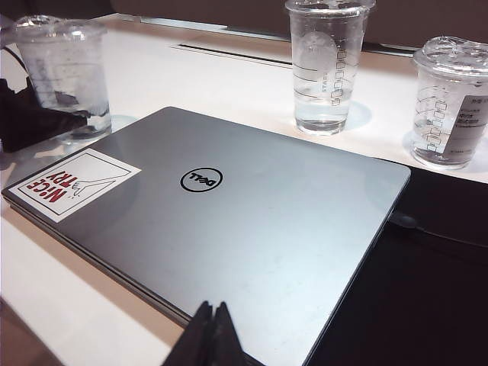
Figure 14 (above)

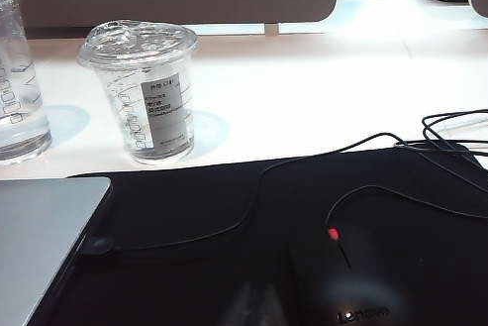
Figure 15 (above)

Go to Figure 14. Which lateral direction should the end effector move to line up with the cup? Right.
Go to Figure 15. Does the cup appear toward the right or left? Left.
